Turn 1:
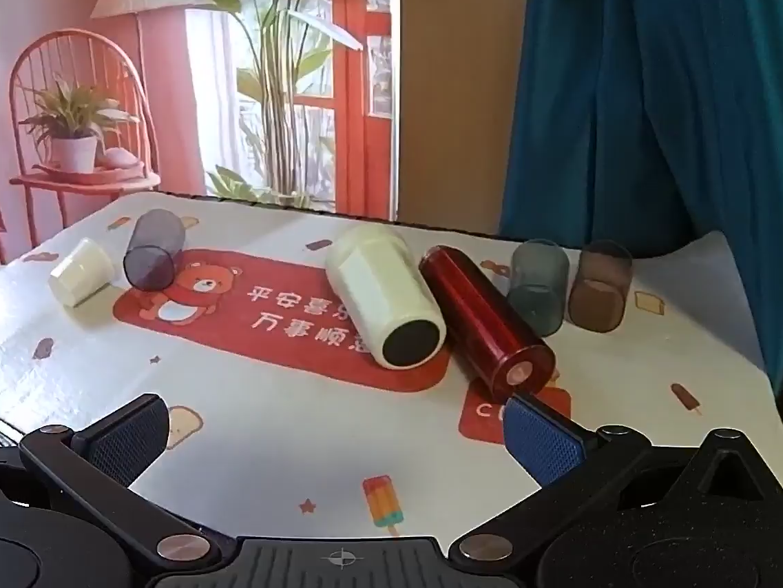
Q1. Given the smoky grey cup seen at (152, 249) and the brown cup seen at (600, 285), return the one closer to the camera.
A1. The brown cup sits closer.

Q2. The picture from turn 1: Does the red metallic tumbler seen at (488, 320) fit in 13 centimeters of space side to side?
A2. Yes

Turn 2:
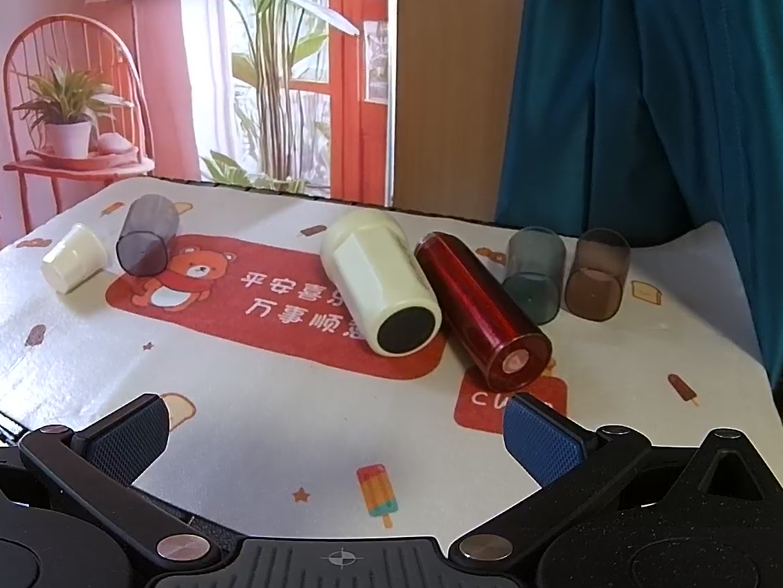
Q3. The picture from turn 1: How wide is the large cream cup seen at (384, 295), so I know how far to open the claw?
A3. Probably around 7.5 centimeters.

